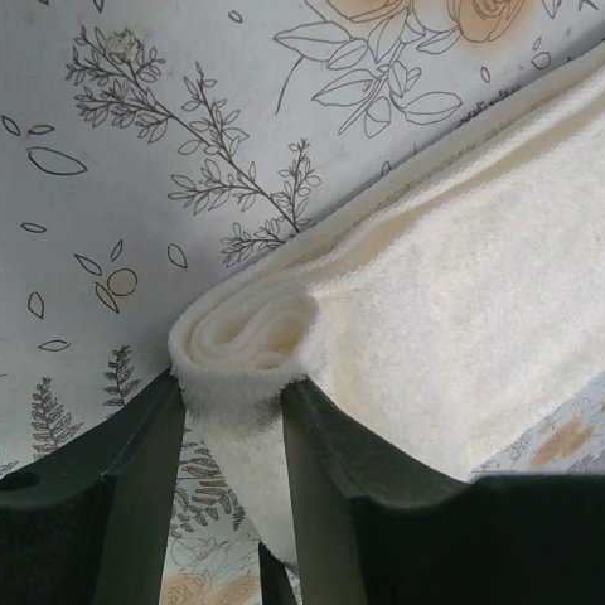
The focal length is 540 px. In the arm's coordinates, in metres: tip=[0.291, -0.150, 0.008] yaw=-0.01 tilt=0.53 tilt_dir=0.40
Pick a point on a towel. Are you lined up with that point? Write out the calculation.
Towel: pixel (574, 219)
Where the gripper would land: (231, 379)
Error right in the image ≈ 0.127 m
Error up in the image ≈ 0.019 m
Image right, in the arm's axes = (cos(yaw), sin(yaw)) = (cos(-0.01), sin(-0.01)) = (1.000, -0.010)
Image up, in the arm's axes = (-sin(yaw), cos(yaw)) = (0.010, 1.000)
Move = error right * image right + error up * image up = 0.127 * (1.000, -0.010) + 0.019 * (0.010, 1.000) = (0.127, 0.018) m
Goal = tip + move = (0.291, -0.150) + (0.127, 0.018) = (0.418, -0.132) m
Distance to move = sqrt(0.127^2 + 0.018^2) = 0.128 m
Lined up (within 0.02 m)? 0.128 >= 0.02, so no
